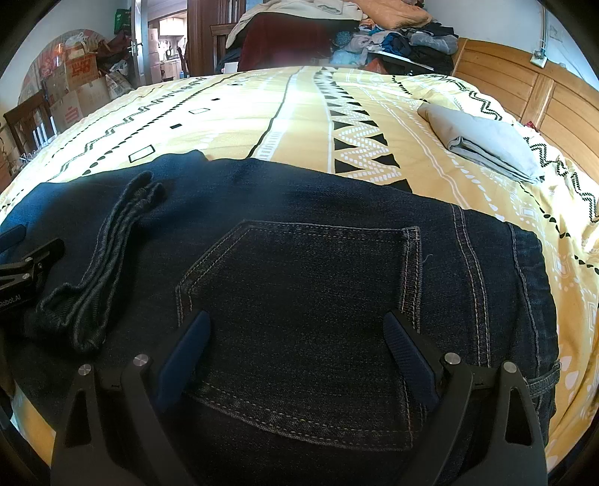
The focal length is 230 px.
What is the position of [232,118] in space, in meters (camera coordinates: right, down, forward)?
(-0.086, -0.173, 0.256)

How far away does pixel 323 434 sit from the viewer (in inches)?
2.60

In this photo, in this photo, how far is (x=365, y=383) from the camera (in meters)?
0.08

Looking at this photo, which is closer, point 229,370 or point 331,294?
point 229,370

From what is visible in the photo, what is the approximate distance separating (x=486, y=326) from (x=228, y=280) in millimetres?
142

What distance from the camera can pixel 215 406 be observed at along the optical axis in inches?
2.79

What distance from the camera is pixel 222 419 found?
6.8 cm

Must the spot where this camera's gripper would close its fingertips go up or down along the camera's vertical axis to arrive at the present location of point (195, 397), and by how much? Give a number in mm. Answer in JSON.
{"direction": "down", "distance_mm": 22}

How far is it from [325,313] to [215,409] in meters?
0.06

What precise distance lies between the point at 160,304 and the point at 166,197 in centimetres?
7.9

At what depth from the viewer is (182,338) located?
0.239 ft

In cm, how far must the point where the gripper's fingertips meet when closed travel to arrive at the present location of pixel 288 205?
6.6

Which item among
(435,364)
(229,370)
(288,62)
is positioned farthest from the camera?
(288,62)

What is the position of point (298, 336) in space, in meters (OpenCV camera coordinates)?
(0.000, 0.037, 0.095)

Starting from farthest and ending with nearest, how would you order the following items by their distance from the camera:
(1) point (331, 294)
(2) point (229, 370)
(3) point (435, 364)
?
(1) point (331, 294)
(2) point (229, 370)
(3) point (435, 364)

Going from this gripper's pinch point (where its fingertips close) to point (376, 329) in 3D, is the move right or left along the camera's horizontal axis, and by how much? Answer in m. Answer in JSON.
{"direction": "right", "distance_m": 0.035}

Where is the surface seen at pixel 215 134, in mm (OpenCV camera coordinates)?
(-91, -129, 219)

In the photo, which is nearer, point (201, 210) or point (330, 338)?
point (330, 338)

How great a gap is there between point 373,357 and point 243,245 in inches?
3.39

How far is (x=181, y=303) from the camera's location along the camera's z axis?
0.10m

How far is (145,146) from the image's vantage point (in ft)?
0.69

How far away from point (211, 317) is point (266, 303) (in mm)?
27

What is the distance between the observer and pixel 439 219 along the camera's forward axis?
0.453 ft

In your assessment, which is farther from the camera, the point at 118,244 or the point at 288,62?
the point at 288,62

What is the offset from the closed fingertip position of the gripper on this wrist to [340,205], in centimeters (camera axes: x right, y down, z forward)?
(2.5, -6.5, 1.2)

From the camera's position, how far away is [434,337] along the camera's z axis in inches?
3.60

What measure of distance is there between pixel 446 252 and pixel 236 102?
14.76 inches
